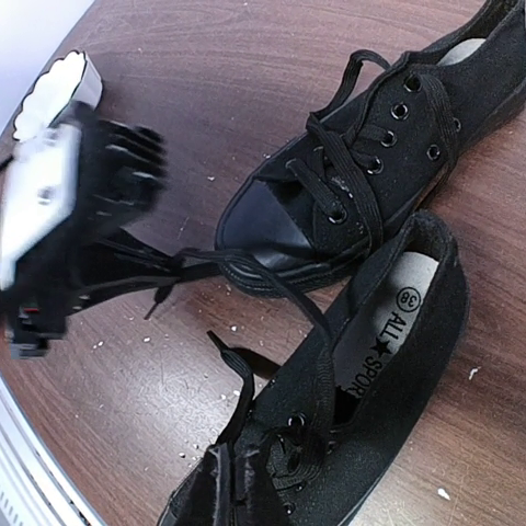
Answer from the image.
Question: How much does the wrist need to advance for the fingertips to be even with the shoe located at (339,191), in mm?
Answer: 118 mm

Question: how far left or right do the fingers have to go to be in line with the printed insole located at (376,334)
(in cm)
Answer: 7.4 cm right

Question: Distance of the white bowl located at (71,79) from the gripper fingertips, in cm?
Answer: 43.8 cm

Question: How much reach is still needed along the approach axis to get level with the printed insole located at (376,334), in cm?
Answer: 8.5 cm

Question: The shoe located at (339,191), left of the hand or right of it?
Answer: Right

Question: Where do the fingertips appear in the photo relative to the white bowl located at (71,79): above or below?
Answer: Below

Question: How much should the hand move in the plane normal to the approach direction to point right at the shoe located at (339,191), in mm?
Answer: 55 mm right / 46 mm up

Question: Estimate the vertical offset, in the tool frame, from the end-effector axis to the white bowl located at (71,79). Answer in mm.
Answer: 132 mm up

